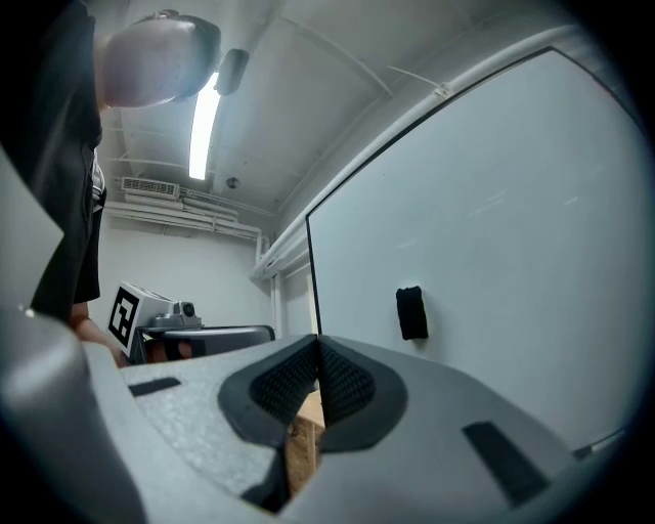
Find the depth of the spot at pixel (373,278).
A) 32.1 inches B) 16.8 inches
B)

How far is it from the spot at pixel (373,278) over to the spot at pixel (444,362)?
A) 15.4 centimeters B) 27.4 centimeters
B)

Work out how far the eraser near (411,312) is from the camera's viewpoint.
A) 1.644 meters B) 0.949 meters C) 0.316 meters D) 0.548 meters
C)

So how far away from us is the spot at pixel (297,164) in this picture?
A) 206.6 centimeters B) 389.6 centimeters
A)

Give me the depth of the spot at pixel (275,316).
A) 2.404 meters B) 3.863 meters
A)

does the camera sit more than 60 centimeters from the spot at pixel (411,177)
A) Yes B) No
B)

